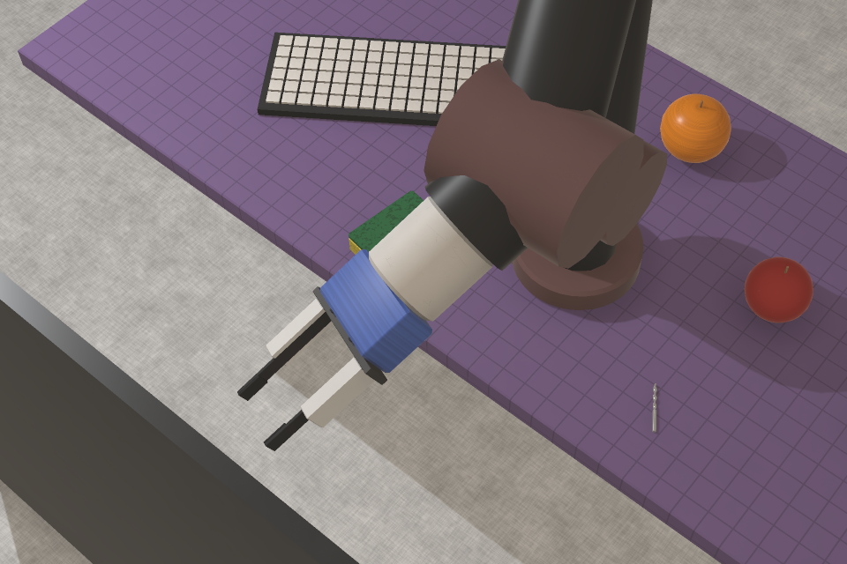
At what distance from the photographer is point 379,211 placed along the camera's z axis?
1.460 metres

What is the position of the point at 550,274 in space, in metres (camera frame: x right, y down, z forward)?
(0.137, -0.008, 1.365)

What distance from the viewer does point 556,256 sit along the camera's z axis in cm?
88.8

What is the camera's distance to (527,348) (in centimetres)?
135.4

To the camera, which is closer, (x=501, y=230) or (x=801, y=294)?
(x=501, y=230)

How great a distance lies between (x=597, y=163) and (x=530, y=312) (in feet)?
1.756

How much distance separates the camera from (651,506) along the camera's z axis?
1265 mm

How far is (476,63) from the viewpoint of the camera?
5.134 ft

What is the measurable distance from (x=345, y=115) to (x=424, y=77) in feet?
0.365

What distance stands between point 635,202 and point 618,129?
0.395m

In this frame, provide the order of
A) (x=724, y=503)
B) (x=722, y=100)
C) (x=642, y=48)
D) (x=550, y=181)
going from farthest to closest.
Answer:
1. (x=722, y=100)
2. (x=724, y=503)
3. (x=642, y=48)
4. (x=550, y=181)

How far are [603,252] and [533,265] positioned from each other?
7.7 centimetres

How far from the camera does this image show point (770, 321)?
1.346 metres

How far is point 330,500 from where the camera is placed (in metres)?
2.081

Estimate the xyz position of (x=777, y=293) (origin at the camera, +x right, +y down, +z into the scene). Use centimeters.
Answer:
(36.7, 1.1, 131.9)

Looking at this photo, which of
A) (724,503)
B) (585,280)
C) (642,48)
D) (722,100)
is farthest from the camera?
(722,100)

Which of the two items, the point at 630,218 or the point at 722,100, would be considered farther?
the point at 722,100

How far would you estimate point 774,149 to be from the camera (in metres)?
1.503

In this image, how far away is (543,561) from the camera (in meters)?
2.017

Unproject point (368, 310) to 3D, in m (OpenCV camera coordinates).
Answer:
(-0.040, 0.021, 0.924)

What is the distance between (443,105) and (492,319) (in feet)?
0.981

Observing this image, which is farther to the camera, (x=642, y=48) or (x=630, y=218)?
(x=630, y=218)

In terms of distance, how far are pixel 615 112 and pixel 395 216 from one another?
34.8 centimetres
